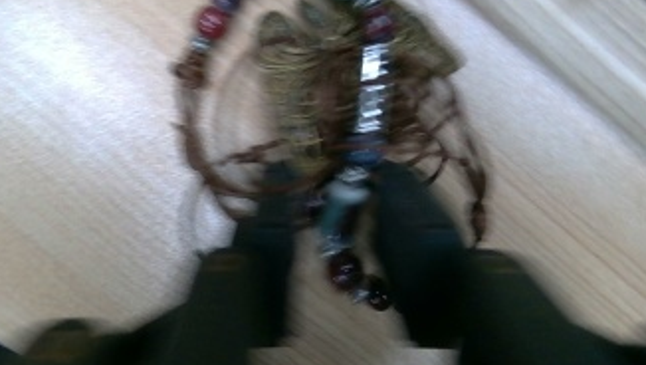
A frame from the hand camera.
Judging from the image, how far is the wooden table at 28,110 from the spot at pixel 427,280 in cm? The distance is about 10.2cm.
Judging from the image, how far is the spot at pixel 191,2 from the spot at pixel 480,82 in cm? The distance is about 7.2cm.
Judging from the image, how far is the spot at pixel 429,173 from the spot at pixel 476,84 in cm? The distance is about 2.8cm.
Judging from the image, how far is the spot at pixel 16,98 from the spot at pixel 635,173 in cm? The distance is about 15.6cm.
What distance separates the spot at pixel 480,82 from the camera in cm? The camera is 10.6cm from the spot at pixel 480,82.
